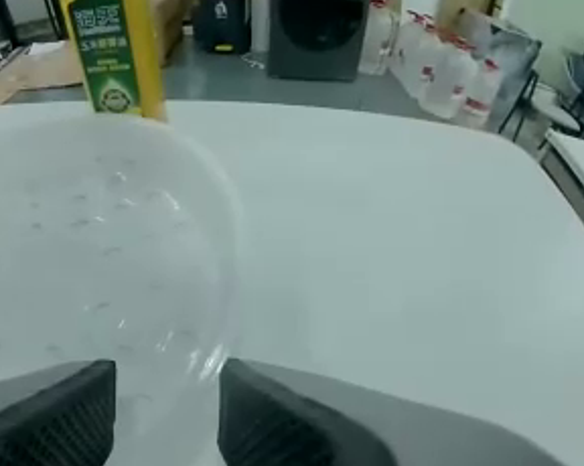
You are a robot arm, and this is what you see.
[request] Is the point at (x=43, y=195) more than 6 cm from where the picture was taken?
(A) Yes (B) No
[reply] A
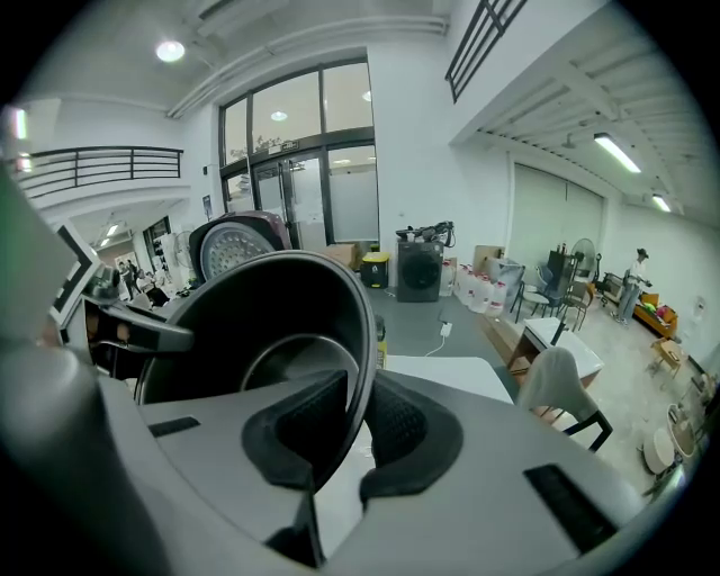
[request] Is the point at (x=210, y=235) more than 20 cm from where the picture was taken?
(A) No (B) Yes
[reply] B
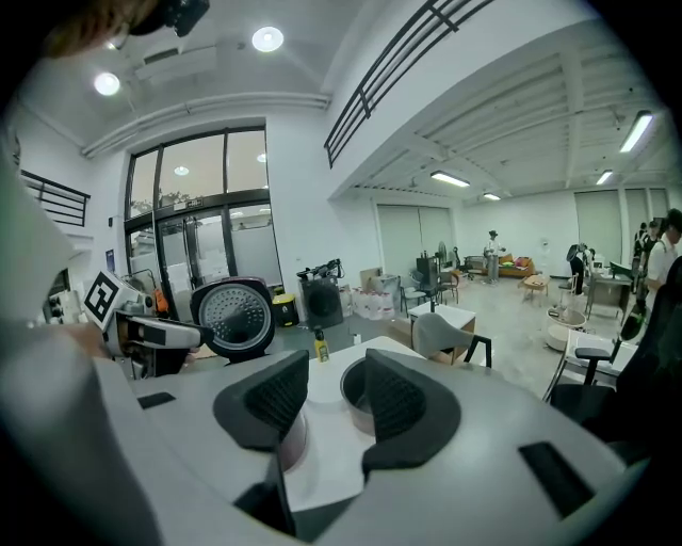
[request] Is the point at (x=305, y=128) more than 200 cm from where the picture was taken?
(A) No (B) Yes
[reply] B
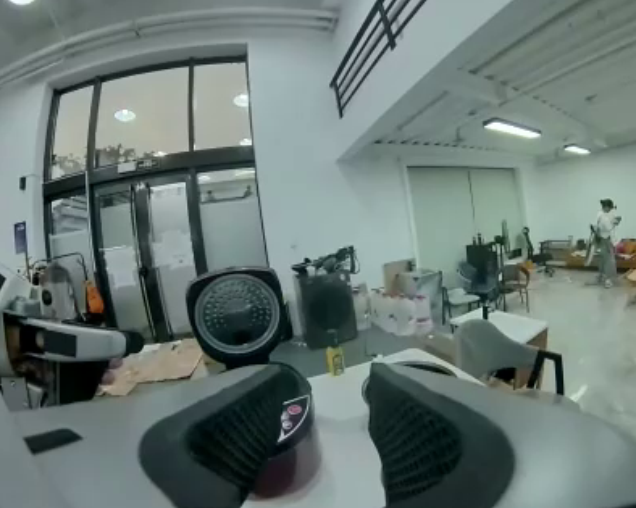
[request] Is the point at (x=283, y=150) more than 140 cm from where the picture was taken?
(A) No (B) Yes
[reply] B
